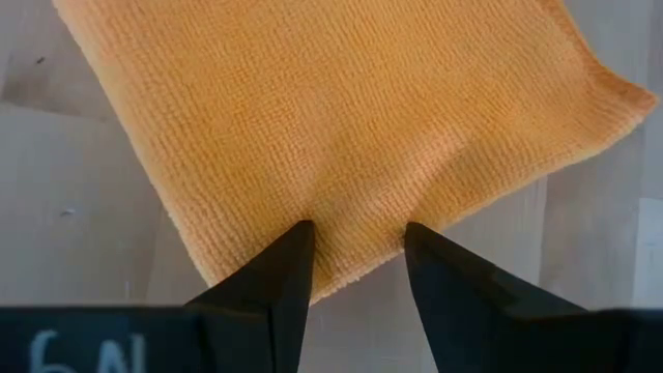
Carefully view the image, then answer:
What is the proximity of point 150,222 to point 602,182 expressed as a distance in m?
0.172

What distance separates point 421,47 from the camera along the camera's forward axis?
0.120 metres

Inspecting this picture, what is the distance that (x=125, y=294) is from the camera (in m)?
0.101

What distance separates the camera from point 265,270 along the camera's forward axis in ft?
0.233

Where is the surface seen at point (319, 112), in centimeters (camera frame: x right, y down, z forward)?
(-0.4, -2.5, 11.1)

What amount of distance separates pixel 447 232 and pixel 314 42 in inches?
3.20

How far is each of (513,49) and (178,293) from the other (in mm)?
144

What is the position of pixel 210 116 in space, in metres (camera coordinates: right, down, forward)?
(-0.037, -0.022, 0.103)

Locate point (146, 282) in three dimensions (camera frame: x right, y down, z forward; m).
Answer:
(-0.056, 0.029, 0.102)

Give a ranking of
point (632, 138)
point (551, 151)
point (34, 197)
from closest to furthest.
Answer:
point (34, 197)
point (551, 151)
point (632, 138)

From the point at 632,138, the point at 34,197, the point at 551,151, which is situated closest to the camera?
the point at 34,197

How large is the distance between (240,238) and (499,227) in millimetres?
95

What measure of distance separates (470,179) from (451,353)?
0.059m

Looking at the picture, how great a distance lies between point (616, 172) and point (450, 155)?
8.3cm

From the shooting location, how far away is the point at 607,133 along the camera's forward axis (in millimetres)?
125

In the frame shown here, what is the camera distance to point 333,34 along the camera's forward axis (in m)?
0.114

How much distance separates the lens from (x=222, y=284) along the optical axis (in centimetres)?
6.5

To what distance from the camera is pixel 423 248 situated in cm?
9.4

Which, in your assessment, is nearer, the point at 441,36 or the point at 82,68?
the point at 82,68

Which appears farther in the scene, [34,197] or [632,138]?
[632,138]

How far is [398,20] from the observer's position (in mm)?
119

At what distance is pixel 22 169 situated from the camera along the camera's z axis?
9.7cm
